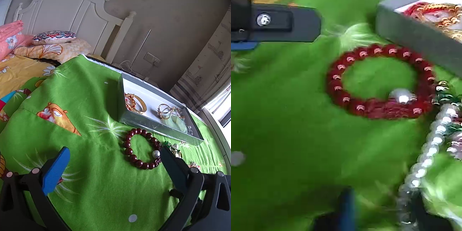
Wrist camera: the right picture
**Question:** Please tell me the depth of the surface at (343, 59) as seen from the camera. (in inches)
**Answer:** 7.7 in from the camera.

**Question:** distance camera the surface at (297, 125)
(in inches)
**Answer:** Somewhere near 6.5 in.

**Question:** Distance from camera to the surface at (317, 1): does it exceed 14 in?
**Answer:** Nope

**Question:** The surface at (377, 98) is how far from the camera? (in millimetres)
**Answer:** The camera is 164 mm from the surface at (377, 98).

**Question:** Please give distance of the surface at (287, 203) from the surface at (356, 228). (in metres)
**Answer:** Just about 0.040 m.

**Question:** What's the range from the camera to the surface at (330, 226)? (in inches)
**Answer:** Around 3.3 in.

